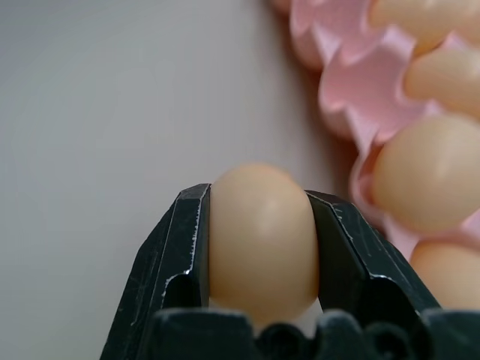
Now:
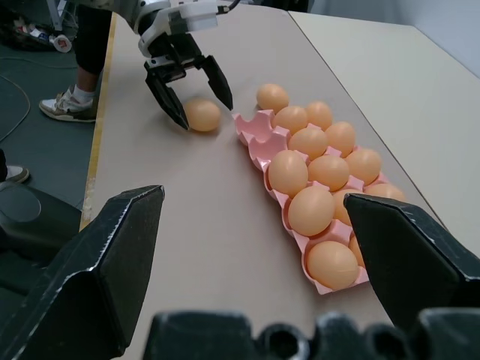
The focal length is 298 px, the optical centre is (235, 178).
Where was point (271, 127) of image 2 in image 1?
out of view
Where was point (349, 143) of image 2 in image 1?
out of view
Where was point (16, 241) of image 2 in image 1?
out of view
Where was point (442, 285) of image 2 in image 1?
on the gripper
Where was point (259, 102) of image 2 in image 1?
out of view
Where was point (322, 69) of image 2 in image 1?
out of view
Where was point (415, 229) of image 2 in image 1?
on the gripper
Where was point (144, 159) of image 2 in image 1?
out of view
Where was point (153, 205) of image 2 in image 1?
on the gripper
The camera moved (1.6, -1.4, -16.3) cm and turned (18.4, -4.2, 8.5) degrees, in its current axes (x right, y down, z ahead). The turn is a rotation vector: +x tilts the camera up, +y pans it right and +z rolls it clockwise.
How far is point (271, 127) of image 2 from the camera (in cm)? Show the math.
Match in image 1: out of view, so can't triangulate
Depth by eye ≈ 36.6 cm
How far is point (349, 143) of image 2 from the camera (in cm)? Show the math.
Match in image 1: out of view, so can't triangulate
Depth by eye ≈ 34.7 cm
